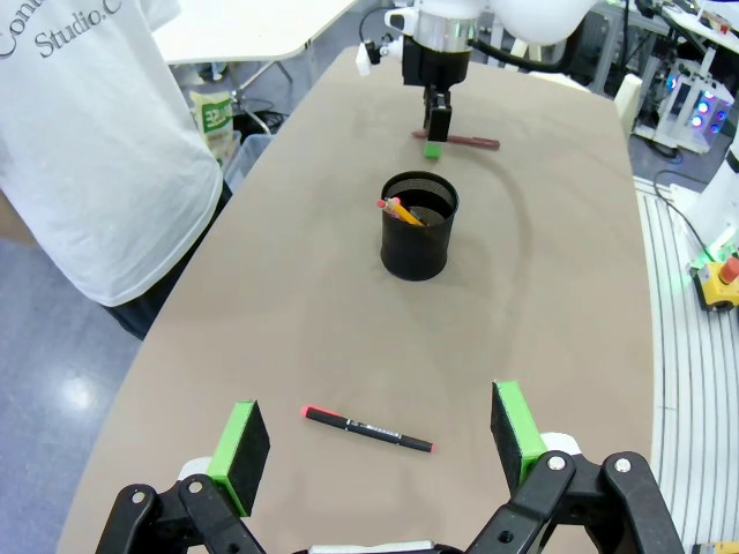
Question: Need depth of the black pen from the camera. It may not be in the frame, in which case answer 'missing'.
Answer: 0.393 m

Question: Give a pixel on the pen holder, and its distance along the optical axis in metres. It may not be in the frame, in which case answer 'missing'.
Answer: 417,231, 0.423 m

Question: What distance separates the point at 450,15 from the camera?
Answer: 0.432 m

